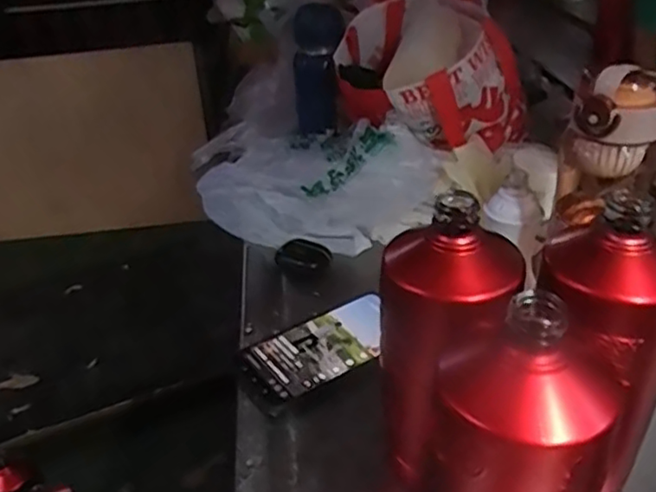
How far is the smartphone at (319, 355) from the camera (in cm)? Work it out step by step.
Opposite edges: (242, 369), (379, 307)
True size parallel to the image plane ≈ 13.6 cm
Apparent size = √((379 - 242)² + (369 - 307)²) = 150 px
Focal length ≈ 640 px
Depth = focal length × true size / apparent size = 640 × 13.6 / 150 = 58.0 cm
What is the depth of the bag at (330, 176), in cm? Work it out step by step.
Opposite edges: (197, 185), (436, 185)
True size parallel to the image plane ≈ 31.3 cm
Apparent size = 436 - 197 = 239 px
Depth = focal length × true size / apparent size = 640 × 31.3 / 239 = 83.8 cm
